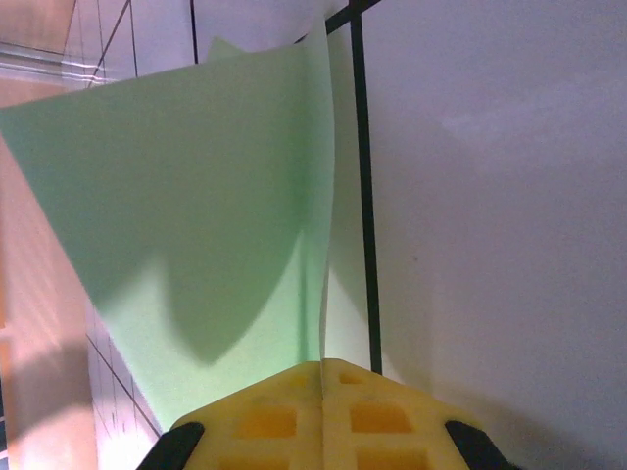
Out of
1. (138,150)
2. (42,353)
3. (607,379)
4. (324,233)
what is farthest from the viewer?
(42,353)

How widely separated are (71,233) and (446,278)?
0.08 meters

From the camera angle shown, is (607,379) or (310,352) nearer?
(607,379)

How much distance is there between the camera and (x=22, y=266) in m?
0.60

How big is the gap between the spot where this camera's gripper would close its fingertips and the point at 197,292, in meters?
0.04

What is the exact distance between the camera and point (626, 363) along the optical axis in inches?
2.23

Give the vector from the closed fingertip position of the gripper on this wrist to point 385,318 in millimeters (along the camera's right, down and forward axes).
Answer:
(16, -15, 1)

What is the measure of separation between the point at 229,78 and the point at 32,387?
0.73 metres

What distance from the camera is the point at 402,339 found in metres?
0.09

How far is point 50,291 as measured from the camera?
0.62m

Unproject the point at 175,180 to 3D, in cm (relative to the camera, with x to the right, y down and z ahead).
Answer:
(-3.1, -1.3, 8.8)

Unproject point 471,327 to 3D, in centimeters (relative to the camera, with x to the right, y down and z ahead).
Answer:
(3.1, 1.7, 7.6)

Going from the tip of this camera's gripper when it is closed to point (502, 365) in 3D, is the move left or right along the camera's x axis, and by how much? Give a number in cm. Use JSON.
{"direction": "right", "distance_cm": 3.3}

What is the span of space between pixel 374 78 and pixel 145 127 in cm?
5.3

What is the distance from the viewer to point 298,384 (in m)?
0.08

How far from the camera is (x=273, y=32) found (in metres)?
0.12

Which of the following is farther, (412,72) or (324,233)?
(324,233)

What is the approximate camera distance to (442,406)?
0.222 ft

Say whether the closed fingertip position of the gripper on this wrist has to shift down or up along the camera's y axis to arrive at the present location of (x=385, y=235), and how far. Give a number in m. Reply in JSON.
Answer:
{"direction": "up", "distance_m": 0.035}

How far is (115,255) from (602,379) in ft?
0.31

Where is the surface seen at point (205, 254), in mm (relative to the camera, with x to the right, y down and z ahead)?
(-27, 4, 96)

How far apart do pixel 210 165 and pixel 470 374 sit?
73 millimetres

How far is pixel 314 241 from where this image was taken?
105mm

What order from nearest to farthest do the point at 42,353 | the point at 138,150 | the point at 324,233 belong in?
the point at 138,150
the point at 324,233
the point at 42,353

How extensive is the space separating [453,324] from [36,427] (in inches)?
30.40

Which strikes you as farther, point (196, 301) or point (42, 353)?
point (42, 353)

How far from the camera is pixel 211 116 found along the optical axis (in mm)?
90
